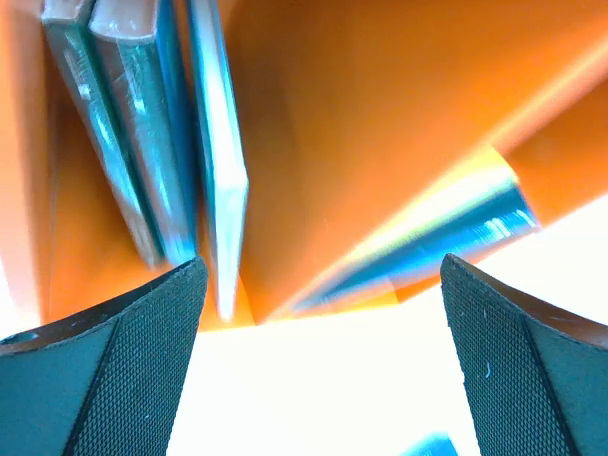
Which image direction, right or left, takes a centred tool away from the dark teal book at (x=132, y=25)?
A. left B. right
B

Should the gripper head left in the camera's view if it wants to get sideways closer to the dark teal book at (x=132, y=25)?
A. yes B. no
A

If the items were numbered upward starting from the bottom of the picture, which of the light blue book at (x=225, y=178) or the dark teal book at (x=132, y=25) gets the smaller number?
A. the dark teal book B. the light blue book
B

